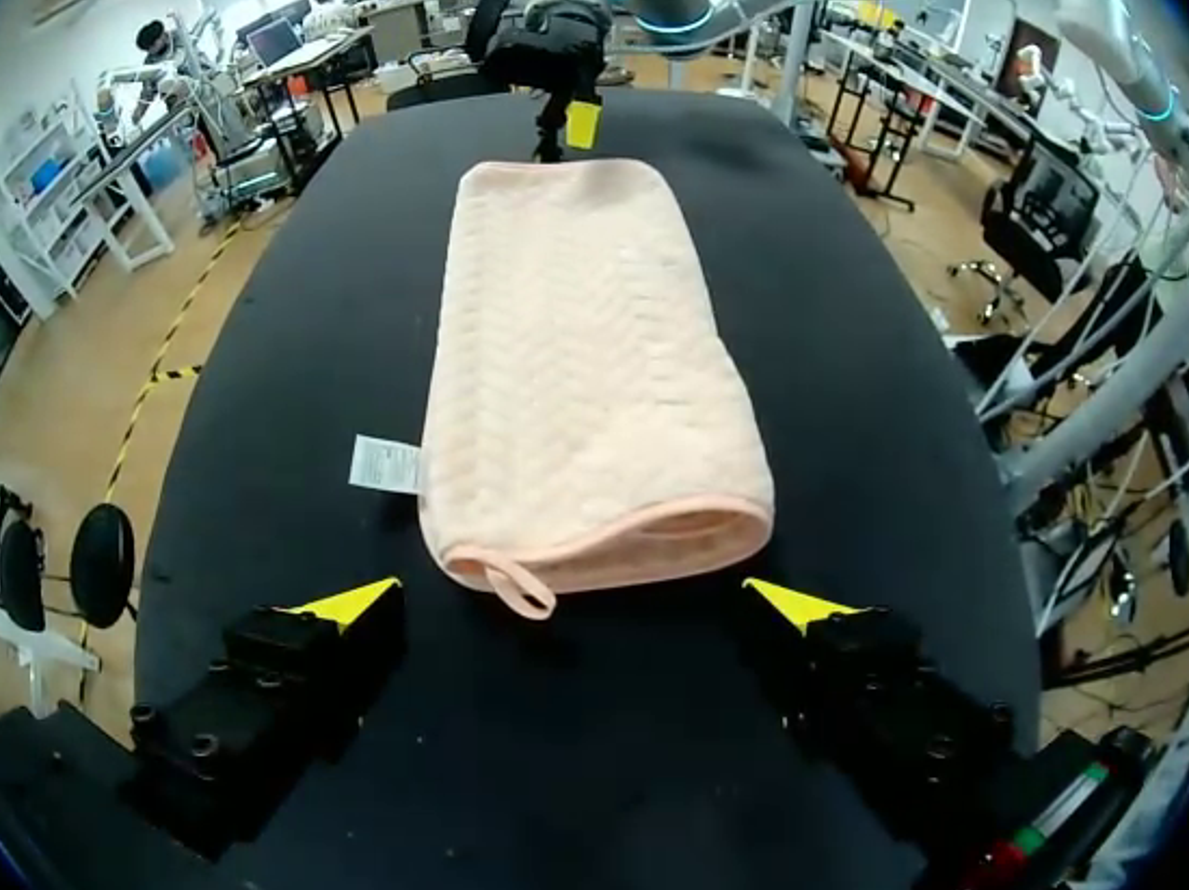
width of the towel, in inches?
Answer:
Approximately 6.8 inches.
Measure the straight-line distance from the tag located at column 383, row 465 to the towel located at column 591, row 355. Report lengths in inches.
Answer:
Approximately 5.2 inches.
